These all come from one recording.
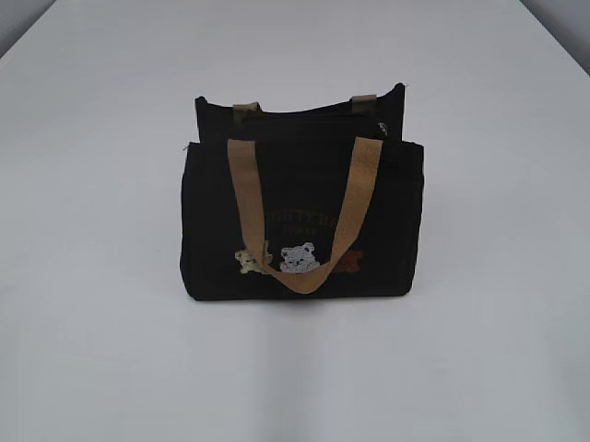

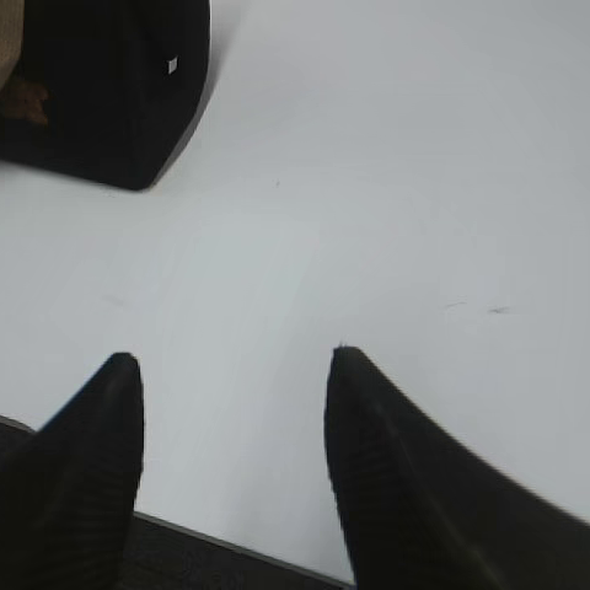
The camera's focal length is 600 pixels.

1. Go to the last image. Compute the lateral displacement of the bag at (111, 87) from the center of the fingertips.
left by 73 millimeters
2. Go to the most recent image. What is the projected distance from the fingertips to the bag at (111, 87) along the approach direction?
295 millimeters
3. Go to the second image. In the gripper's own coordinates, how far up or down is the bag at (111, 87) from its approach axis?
up by 23 millimeters
